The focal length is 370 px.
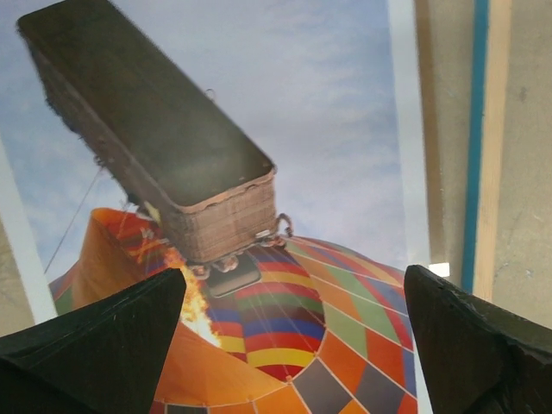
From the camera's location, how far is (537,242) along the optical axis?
0.26m

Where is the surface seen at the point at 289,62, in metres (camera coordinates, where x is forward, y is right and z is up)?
(0.245, 0.009, 0.095)

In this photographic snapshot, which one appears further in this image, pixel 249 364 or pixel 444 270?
pixel 249 364

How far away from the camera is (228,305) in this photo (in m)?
0.29

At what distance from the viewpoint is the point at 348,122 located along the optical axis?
25.1 cm

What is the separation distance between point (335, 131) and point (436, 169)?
7.9cm

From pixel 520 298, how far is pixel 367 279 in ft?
0.41

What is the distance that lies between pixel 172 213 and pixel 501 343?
0.23 metres

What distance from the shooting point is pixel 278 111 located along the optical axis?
25.3cm

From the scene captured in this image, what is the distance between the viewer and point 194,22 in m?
0.24

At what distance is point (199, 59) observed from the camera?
249mm

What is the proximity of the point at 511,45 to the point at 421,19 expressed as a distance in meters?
0.07

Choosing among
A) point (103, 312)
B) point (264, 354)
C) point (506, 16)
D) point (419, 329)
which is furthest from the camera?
point (264, 354)

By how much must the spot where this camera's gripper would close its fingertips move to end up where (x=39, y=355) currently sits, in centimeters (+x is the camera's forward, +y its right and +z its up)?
(-7.5, -5.1, -0.1)

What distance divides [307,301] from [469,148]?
6.45 inches

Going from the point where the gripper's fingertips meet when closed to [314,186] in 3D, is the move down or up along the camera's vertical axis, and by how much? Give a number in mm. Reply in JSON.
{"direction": "up", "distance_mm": 41}

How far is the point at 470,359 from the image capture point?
0.08 metres

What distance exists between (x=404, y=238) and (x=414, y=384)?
0.13m

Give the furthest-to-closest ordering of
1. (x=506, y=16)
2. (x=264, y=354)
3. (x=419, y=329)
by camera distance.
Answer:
1. (x=264, y=354)
2. (x=506, y=16)
3. (x=419, y=329)

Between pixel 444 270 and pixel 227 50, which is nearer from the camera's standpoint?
pixel 227 50

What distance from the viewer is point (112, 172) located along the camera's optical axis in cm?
26.9

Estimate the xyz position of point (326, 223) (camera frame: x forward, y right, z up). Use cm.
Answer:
(26.8, 3.7, -1.2)

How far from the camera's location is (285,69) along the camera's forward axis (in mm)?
247

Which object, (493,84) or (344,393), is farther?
(344,393)

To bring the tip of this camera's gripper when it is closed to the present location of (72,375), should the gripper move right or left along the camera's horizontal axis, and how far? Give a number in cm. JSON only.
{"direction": "left", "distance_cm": 5.0}

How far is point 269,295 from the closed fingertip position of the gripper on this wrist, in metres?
0.14

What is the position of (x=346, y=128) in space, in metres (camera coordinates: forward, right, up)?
(0.252, 0.049, 0.054)
